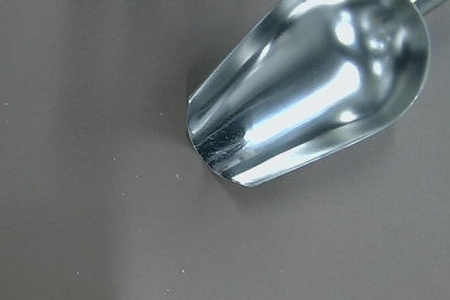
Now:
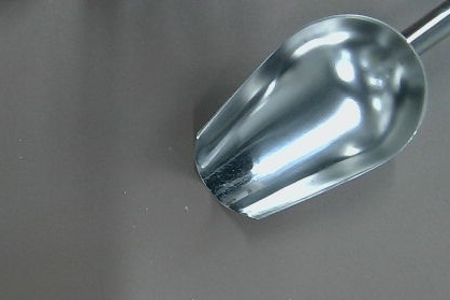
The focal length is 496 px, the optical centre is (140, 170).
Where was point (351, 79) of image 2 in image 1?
[351, 42]
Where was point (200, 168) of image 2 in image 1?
[191, 134]
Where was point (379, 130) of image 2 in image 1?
[379, 96]
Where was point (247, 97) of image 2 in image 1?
[241, 60]
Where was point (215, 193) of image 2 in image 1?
[207, 160]
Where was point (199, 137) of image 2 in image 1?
[190, 101]
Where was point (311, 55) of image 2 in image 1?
[310, 15]
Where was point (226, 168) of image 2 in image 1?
[218, 134]
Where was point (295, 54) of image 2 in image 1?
[293, 14]
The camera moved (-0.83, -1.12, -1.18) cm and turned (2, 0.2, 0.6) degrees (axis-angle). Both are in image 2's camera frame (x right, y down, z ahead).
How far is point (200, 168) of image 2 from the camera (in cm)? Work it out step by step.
In image 1: (191, 134)
Lens distortion: small
Corrected for the turn = (191, 134) rotated by (-2, -0.2, -0.6) degrees = (189, 151)
Disparity in y = 151 - 168 = -17 px
Pixels from centre = 151 - 170 = -19 px
Depth = (focal length * move down - pixels from centre * move ahead) / disparity = (496 * (-1.12) - (-19) * (-1.18)) / (-17) = (-555.52 - 22.42) / (-17) = -577.94 / (-17) = 34.0 cm
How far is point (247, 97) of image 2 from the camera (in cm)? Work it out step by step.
In image 1: (241, 60)
Lens distortion: small
Corrected for the turn = (241, 60) rotated by (-2, -0.2, -0.6) degrees = (237, 77)
Disparity in y = 77 - 97 = -20 px
Pixels from centre = 77 - 170 = -93 px
Depth = (focal length * move down - pixels from centre * move ahead) / disparity = (496 * (-1.12) - (-93) * (-1.18)) / (-20) = (-555.52 - 109.74) / (-20) = -665.26 / (-20) = 33.3 cm
